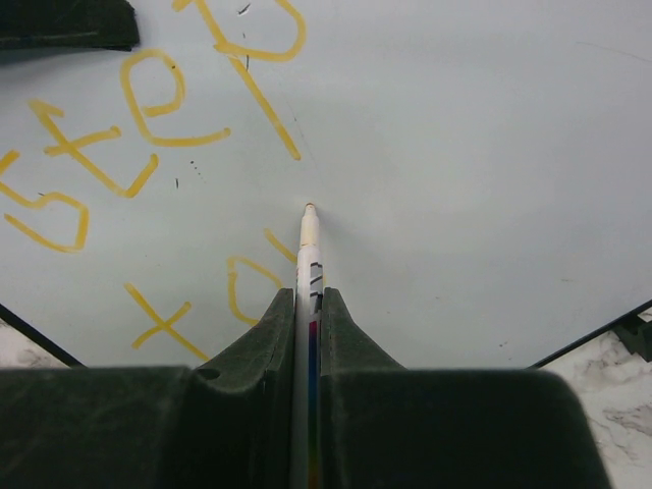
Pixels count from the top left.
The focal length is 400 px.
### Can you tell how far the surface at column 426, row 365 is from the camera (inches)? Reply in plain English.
The camera sees the surface at column 426, row 365 at a depth of 9.3 inches.

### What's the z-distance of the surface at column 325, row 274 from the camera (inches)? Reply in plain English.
The scene depth at the surface at column 325, row 274 is 7.7 inches.

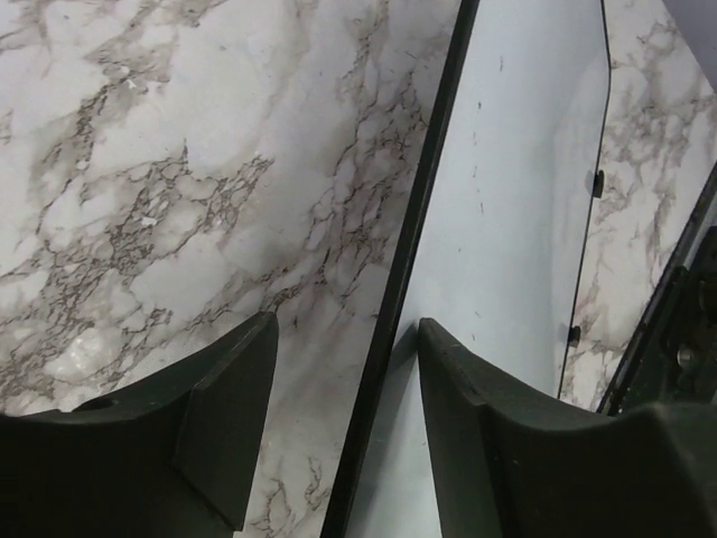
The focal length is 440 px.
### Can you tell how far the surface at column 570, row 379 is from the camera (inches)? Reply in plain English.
The camera sees the surface at column 570, row 379 at a depth of 16.4 inches.

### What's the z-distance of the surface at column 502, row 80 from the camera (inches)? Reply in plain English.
The scene depth at the surface at column 502, row 80 is 7.7 inches.

